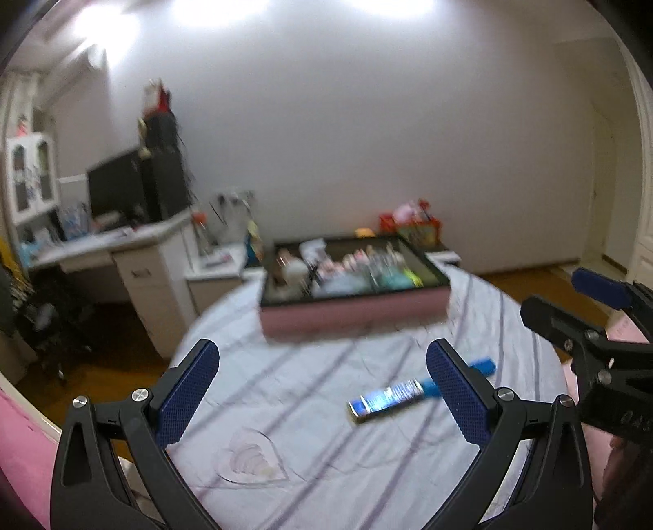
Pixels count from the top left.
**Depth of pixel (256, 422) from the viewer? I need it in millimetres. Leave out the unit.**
210

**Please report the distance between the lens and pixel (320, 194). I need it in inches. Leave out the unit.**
55.6

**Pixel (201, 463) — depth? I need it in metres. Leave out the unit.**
0.159

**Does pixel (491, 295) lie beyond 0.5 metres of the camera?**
no

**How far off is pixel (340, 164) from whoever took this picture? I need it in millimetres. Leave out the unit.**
1347

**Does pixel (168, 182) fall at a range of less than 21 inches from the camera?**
no

